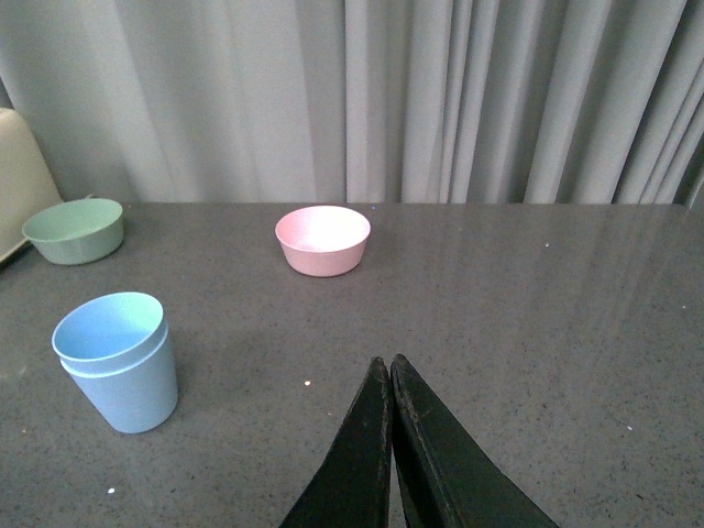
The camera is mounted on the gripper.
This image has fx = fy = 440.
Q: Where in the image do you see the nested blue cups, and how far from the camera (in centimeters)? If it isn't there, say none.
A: column 117, row 356, 30.1 centimeters
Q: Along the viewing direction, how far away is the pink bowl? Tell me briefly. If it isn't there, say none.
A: In this image, the depth of the pink bowl is roughly 61.2 centimeters.
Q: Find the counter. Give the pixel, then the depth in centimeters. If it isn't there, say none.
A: column 528, row 308, 49.3 centimeters
